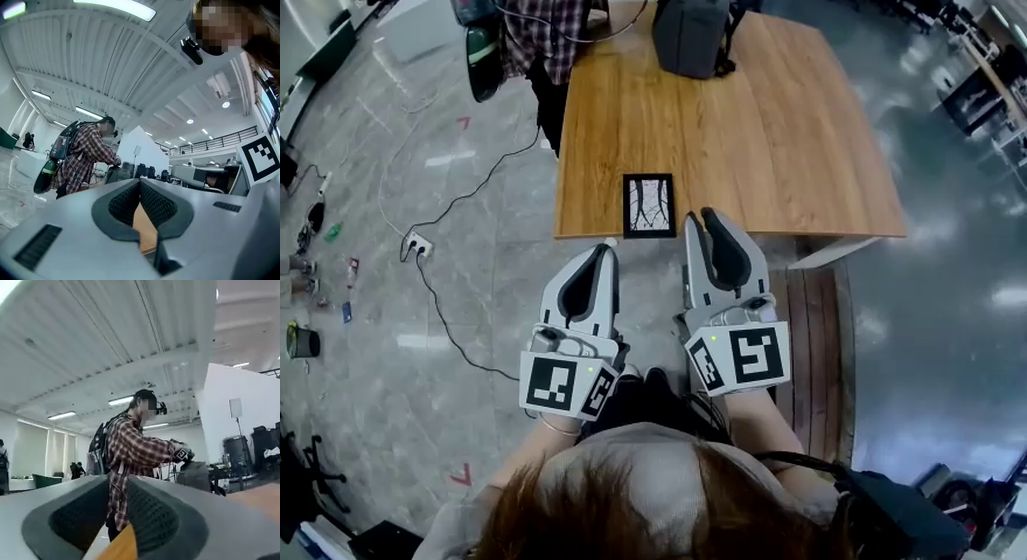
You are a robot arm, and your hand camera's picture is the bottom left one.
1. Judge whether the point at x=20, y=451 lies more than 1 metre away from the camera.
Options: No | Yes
Yes
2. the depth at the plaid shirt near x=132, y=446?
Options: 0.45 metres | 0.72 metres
0.72 metres
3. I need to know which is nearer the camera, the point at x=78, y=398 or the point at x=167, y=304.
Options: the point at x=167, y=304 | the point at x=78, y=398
the point at x=167, y=304
